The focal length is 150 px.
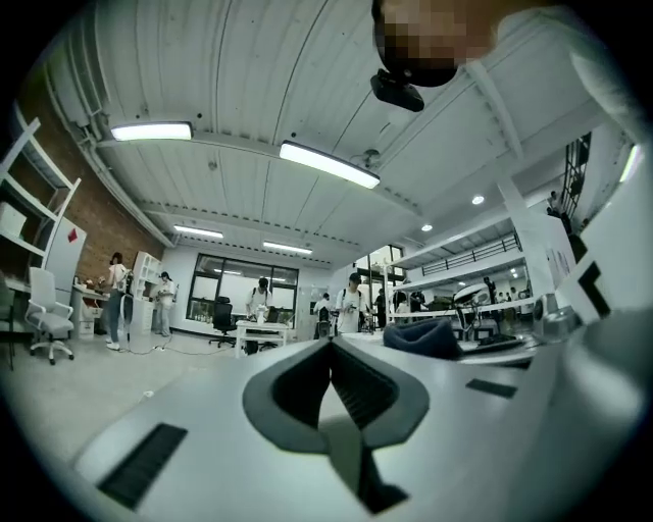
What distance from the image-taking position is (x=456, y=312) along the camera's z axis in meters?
1.361

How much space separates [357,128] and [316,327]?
4.701 meters

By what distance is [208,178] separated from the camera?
195.0 cm

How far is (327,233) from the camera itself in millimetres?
3730

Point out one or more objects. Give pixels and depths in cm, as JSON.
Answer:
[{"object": "white worktop", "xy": [260, 326], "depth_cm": 211.8}]

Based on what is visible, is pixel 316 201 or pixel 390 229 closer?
pixel 316 201

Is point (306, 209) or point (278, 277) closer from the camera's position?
point (306, 209)

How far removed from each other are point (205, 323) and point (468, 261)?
10048 millimetres

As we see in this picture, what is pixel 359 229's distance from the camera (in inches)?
135.68

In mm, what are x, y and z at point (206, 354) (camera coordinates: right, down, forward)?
(-2361, 1779, 2323)

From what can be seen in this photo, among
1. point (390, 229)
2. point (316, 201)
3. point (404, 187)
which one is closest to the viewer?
point (404, 187)

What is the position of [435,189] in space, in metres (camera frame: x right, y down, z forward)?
(1.742, -1.210, 2.028)

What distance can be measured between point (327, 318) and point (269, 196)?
326.0cm

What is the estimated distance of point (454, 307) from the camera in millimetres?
1437

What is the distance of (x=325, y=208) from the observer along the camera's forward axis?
2.771 meters

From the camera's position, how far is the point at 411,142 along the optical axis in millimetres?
1395

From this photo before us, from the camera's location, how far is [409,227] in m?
2.815

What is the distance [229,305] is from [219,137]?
12.510 ft
